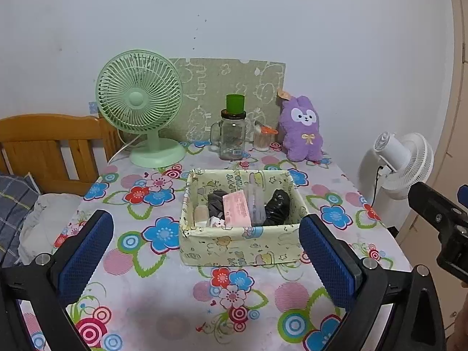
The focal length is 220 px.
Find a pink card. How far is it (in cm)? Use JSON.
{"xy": [235, 208], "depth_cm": 35.3}
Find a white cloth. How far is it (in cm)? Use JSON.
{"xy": [53, 209], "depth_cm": 55.3}
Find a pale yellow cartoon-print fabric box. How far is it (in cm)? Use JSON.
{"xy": [270, 244], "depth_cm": 29.8}
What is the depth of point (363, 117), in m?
0.743
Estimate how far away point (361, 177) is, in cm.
86.6
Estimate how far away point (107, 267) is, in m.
0.318
